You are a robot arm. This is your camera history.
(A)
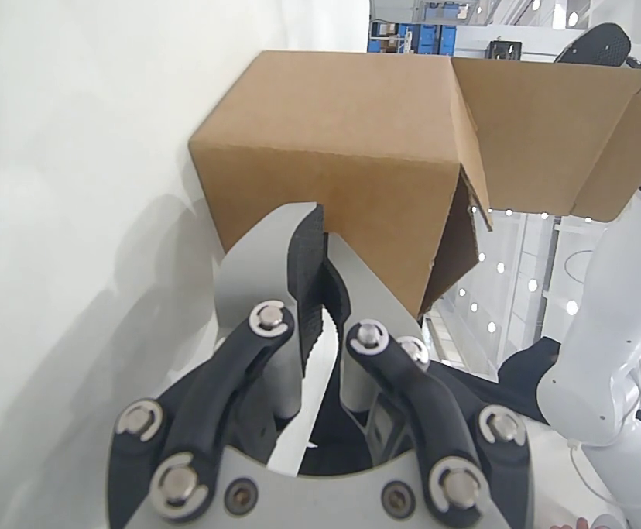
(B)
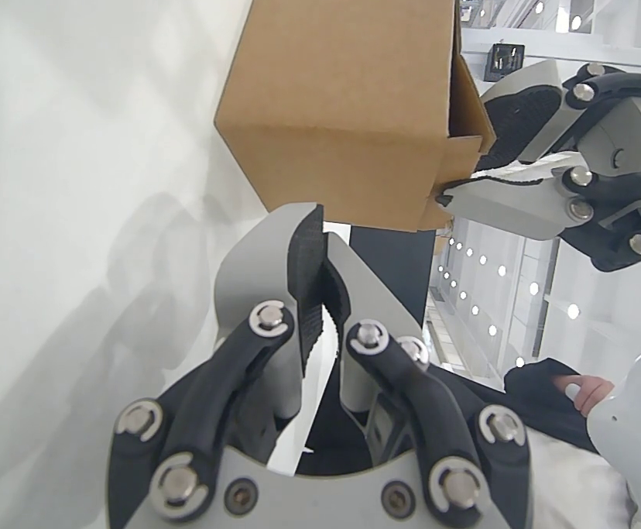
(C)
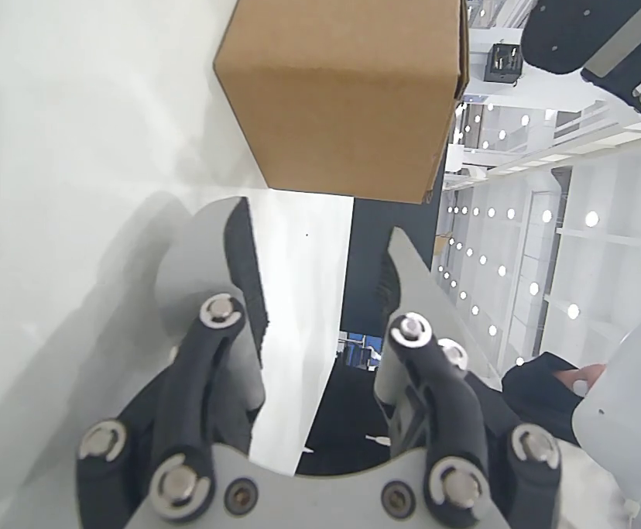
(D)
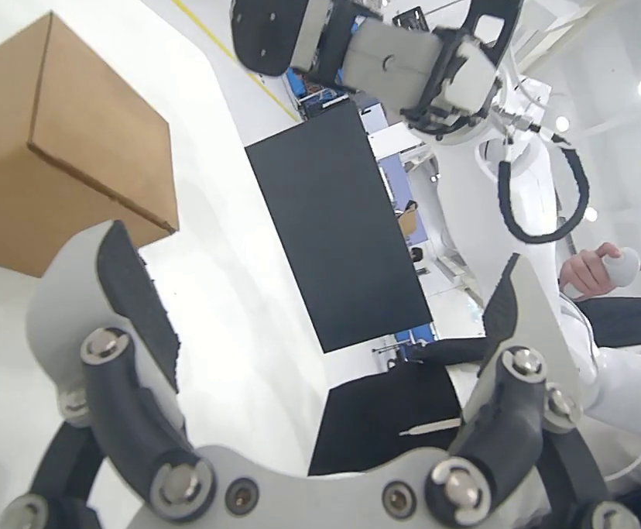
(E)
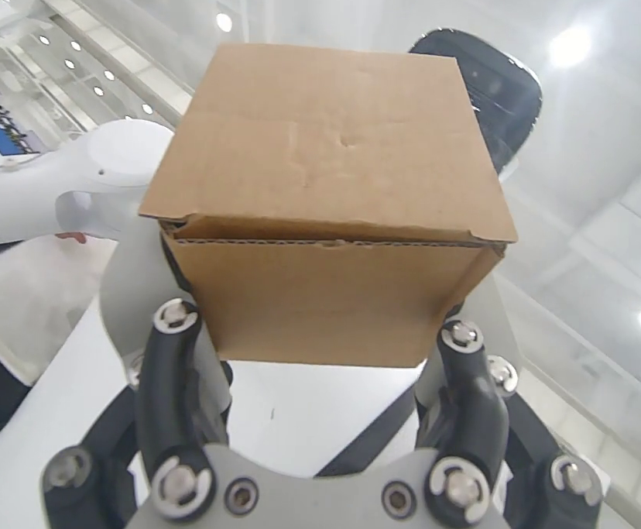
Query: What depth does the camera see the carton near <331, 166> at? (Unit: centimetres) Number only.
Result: 8.8
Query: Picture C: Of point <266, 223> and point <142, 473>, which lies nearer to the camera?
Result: point <142, 473>
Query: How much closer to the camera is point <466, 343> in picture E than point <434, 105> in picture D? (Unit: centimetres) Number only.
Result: 11.6
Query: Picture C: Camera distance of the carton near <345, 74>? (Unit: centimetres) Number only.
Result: 11.6
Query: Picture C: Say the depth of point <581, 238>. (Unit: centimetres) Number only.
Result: 513.3
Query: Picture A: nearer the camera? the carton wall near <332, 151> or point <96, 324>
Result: point <96, 324>
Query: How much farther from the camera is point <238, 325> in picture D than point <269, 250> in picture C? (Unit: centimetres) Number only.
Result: 18.4
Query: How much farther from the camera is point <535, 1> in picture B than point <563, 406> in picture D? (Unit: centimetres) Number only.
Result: 542.7
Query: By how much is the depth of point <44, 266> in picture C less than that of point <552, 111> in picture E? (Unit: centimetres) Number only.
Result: 346.2
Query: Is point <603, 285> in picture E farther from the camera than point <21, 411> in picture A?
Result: yes
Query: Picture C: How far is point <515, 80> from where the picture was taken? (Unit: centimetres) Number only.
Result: 621.2
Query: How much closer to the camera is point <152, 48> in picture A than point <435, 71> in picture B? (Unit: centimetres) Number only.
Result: 3.4
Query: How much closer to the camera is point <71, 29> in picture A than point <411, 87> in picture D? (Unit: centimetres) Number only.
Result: 13.6
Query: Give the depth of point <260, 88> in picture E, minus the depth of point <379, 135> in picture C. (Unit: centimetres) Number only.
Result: -3.5
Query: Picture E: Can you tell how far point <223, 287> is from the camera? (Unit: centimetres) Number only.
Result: 9.7
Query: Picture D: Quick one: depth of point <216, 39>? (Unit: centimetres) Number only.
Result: 312.6
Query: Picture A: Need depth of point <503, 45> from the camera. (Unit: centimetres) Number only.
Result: 619.0
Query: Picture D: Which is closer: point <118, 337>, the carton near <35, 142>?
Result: point <118, 337>
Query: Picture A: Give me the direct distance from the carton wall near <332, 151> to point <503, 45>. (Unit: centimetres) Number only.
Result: 789.3
